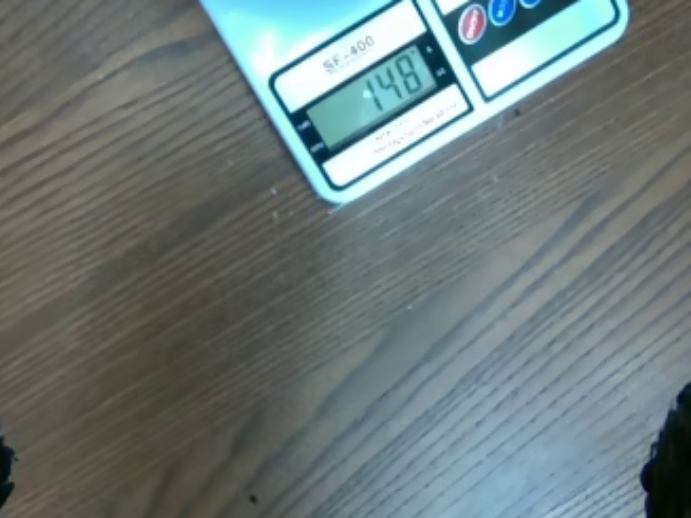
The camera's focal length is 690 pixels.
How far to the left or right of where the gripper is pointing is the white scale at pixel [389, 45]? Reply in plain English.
Relative to the jaws, the side-to-side position of the white scale is 1.9 cm to the right.

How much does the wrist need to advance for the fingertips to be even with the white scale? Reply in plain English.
The approach depth from the fingertips to the white scale is about 20.7 cm.

